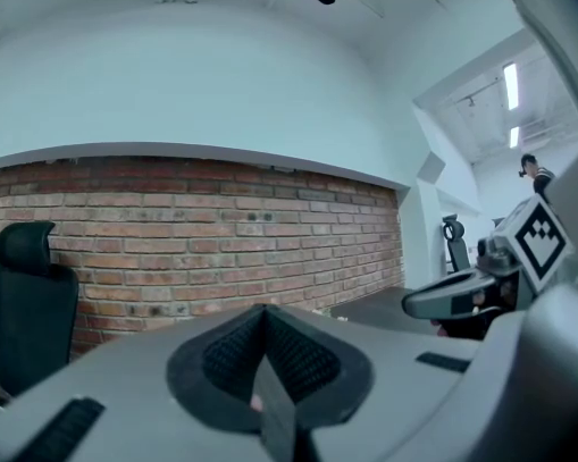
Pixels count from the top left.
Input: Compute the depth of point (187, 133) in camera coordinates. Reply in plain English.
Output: Point (187, 133) has a depth from the camera of 46.6 cm.
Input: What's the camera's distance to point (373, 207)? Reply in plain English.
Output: Looking through the camera, point (373, 207) is about 106.6 cm away.
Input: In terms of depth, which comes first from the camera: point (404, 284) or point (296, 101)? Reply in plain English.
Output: Of point (404, 284) and point (296, 101), the lower depth value goes to point (296, 101).
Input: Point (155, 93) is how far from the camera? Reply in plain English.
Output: The distance from the camera to point (155, 93) comes out to 40.8 cm.
